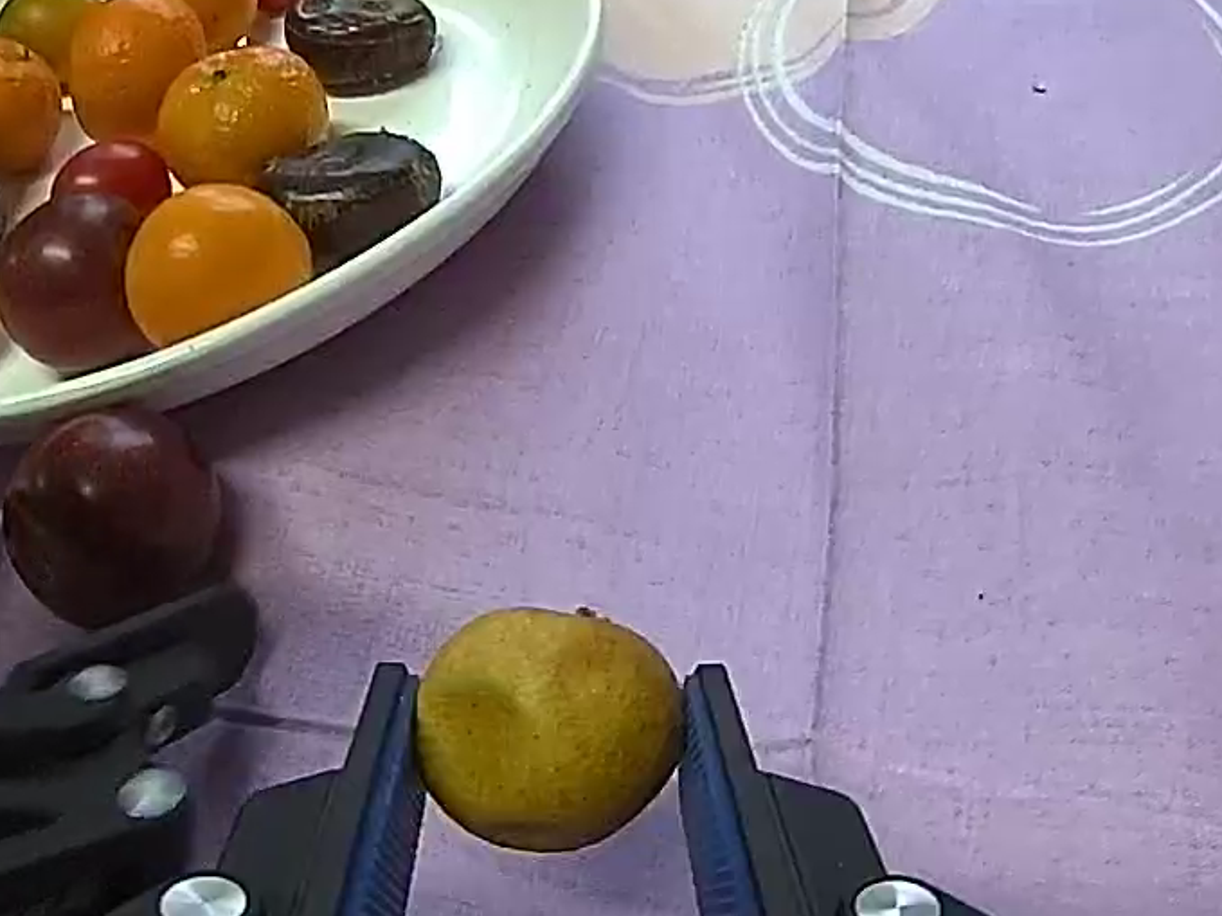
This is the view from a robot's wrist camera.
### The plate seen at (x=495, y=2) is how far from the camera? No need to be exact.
31 cm

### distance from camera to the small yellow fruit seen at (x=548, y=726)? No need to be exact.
11 cm

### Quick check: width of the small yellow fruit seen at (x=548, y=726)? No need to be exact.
3 cm

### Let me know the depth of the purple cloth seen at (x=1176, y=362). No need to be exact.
20 cm

